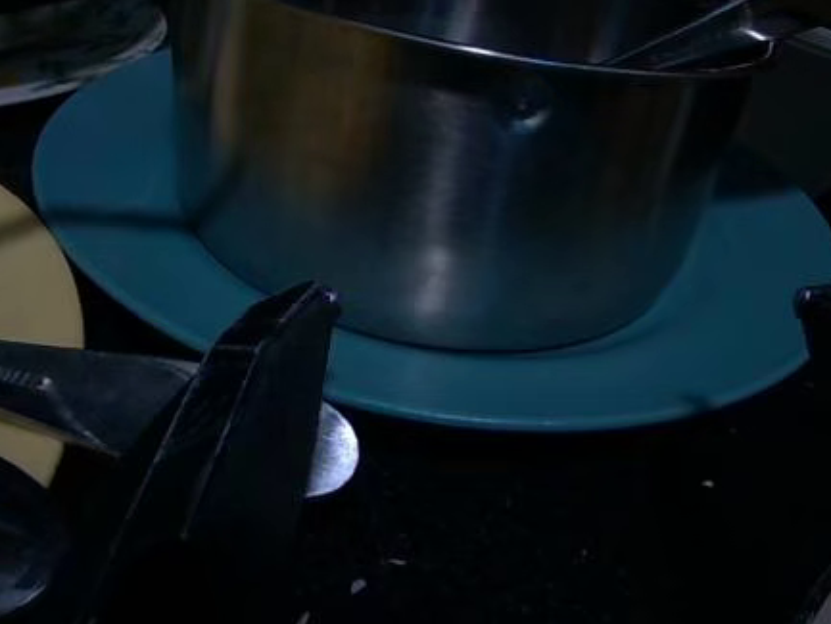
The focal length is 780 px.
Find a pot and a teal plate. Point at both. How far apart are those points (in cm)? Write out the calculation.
Pot: at (405, 135), depth ≈ 15.6 cm
Teal plate: at (718, 340), depth ≈ 18.5 cm
Difference in the image plane ≈ 8.4 cm
Depth difference = 18.5 - 15.6 = 2.9 cm
Total distance = √(difference in the image plane² + depth difference²) = √(8.4² + 2.9²) = 8.9 cm
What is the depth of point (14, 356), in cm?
12.6
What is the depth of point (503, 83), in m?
0.150
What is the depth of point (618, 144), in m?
0.163
